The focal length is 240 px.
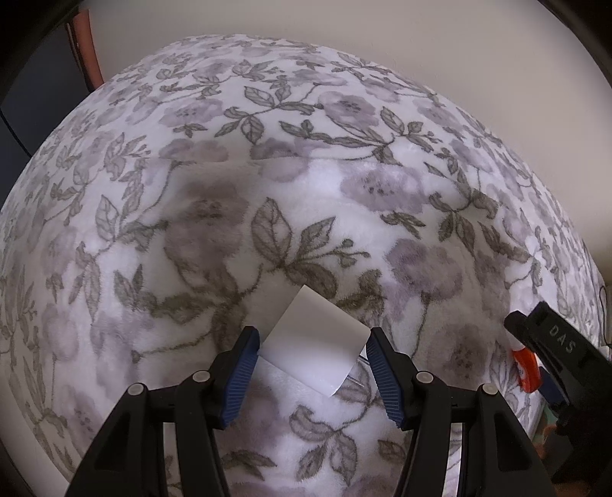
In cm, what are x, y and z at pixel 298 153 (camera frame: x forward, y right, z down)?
(17.2, -0.9, -9.2)

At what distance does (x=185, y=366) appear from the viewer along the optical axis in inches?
4.53

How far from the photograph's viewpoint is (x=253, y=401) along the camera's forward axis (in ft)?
0.376

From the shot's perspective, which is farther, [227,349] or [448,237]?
[448,237]

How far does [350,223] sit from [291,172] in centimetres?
5.8

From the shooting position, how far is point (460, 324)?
0.472 ft

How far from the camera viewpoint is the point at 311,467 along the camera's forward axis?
0.342 feet

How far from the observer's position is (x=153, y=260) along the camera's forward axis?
0.131 m

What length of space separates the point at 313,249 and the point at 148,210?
5.01 inches

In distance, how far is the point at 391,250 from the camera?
154 mm

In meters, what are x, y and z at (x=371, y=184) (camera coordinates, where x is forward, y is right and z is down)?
(0.168, 0.047, -0.065)

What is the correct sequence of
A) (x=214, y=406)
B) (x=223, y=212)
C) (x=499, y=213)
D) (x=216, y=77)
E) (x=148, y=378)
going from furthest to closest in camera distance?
(x=216, y=77) → (x=499, y=213) → (x=223, y=212) → (x=148, y=378) → (x=214, y=406)

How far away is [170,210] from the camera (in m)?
0.144

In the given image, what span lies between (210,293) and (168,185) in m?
0.096

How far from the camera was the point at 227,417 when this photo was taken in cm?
6.2

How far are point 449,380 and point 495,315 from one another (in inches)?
2.86

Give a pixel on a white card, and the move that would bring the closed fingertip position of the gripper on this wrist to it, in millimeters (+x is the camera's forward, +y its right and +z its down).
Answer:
[318, 344], offset (-28, 4, -1)

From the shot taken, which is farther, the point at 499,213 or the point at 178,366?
the point at 499,213
